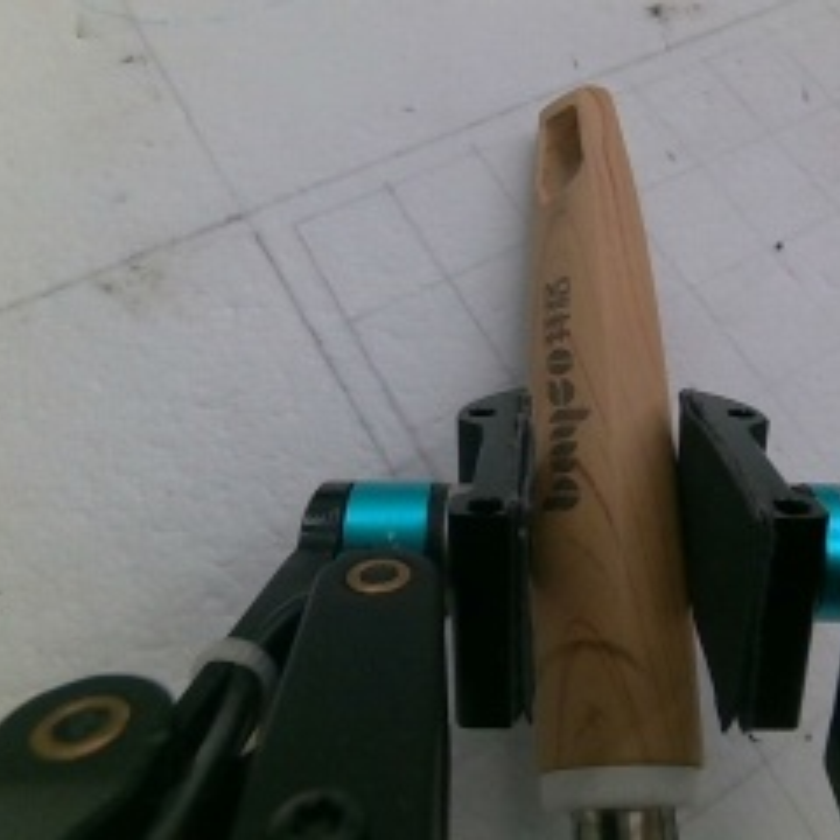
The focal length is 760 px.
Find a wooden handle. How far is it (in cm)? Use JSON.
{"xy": [610, 624], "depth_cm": 8.2}
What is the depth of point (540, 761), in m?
0.08
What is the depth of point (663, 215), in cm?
15.3
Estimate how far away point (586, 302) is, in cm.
10.7
